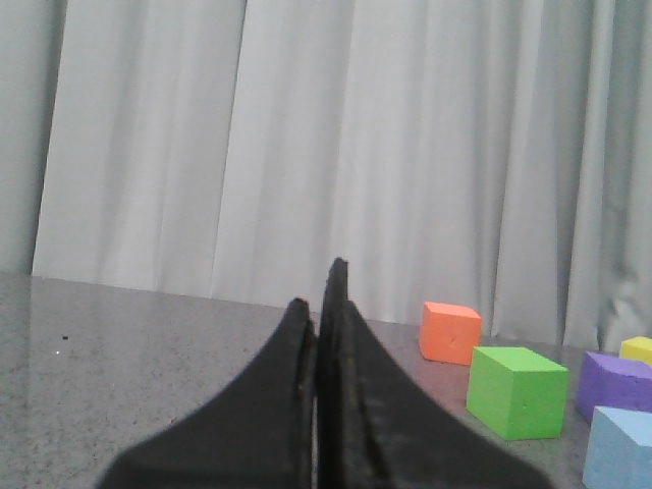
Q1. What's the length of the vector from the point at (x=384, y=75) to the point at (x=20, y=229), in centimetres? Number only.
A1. 63.1

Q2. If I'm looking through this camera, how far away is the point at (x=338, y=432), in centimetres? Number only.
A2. 7.5

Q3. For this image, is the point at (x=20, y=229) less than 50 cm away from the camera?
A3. no

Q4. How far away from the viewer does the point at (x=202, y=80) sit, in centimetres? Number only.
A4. 78.5

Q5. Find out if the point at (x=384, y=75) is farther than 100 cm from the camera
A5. no

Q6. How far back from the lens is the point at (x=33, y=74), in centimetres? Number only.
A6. 79.4

